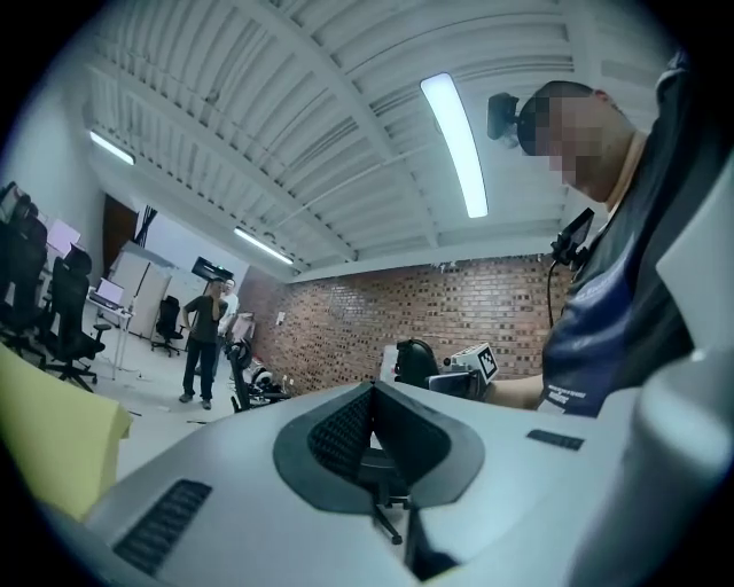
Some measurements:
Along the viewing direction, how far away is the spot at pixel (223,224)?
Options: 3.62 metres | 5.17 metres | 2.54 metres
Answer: 2.54 metres
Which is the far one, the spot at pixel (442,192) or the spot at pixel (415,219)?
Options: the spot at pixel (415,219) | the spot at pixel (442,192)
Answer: the spot at pixel (415,219)
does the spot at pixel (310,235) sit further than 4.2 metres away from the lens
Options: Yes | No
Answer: No
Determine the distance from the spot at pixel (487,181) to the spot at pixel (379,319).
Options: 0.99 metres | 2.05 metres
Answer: 2.05 metres
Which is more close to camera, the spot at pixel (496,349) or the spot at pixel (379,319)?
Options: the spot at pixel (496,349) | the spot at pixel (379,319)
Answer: the spot at pixel (496,349)
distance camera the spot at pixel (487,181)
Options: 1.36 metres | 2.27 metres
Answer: 1.36 metres
